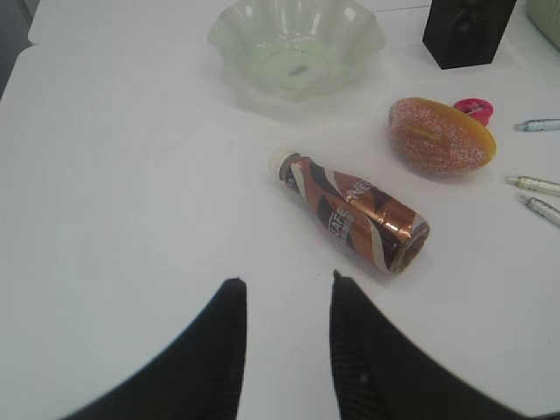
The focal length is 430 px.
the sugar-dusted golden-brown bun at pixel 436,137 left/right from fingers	Right: 15 centimeters.
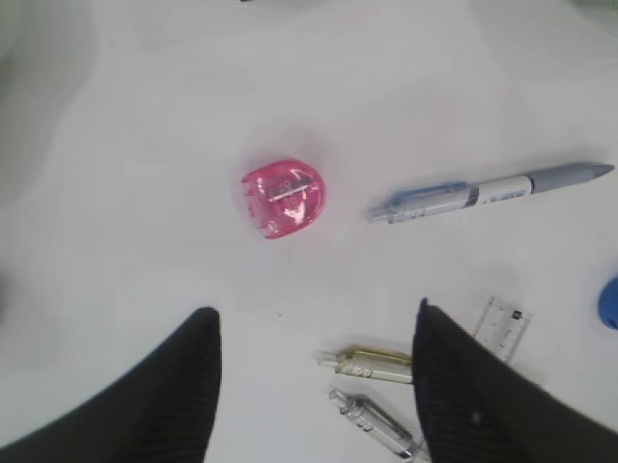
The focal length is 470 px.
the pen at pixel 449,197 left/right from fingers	Right: 7 centimeters.
